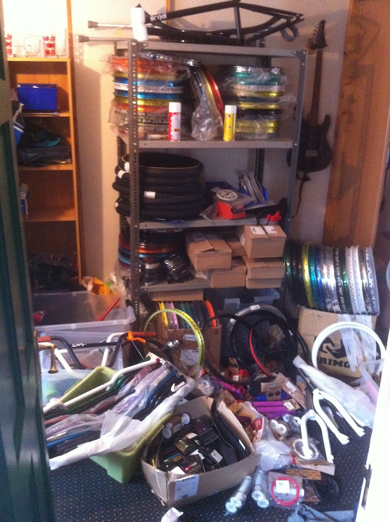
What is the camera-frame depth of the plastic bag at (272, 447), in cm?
245.1
